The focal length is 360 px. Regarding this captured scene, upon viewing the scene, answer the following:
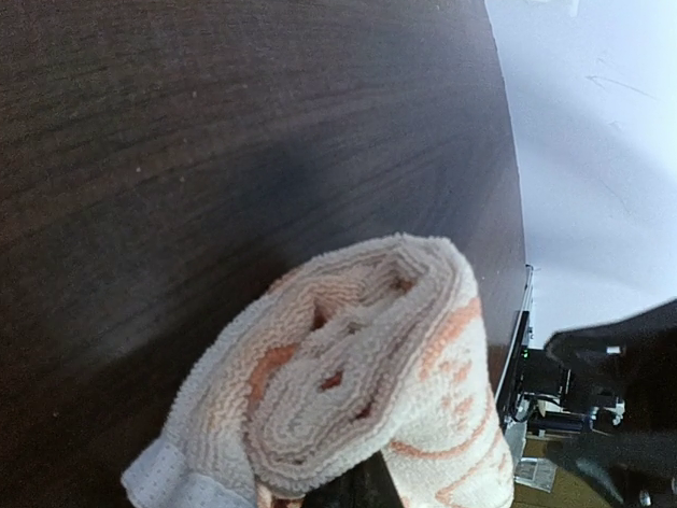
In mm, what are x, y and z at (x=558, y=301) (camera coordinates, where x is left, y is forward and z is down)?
(-395, 567, 84)

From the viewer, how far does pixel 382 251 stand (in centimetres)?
8.6

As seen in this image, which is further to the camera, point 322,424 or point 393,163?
point 393,163

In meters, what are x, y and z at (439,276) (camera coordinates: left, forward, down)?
(-0.022, 0.076, 0.005)

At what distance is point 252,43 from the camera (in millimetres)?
88

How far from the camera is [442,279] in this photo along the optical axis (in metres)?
0.08

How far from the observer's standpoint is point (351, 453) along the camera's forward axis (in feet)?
0.20

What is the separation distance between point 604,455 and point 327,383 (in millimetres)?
137

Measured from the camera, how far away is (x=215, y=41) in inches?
3.08

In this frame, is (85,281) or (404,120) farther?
(404,120)

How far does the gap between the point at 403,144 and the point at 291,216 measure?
0.08 m

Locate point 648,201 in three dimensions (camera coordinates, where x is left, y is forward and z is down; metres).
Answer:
(-0.474, 0.411, -0.084)

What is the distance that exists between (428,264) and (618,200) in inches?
21.68

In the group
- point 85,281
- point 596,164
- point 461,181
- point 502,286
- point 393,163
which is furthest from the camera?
point 596,164

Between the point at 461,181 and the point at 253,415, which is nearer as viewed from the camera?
the point at 253,415

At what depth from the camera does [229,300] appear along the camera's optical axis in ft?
0.28

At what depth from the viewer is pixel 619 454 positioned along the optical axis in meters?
0.09

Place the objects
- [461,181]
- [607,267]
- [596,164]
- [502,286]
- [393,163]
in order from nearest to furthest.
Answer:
1. [393,163]
2. [461,181]
3. [502,286]
4. [596,164]
5. [607,267]

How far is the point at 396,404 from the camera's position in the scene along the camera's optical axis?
63 mm

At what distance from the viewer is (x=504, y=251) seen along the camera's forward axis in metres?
0.37

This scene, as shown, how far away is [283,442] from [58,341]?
47mm

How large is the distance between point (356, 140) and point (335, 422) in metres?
0.10

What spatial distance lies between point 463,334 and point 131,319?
0.07 m
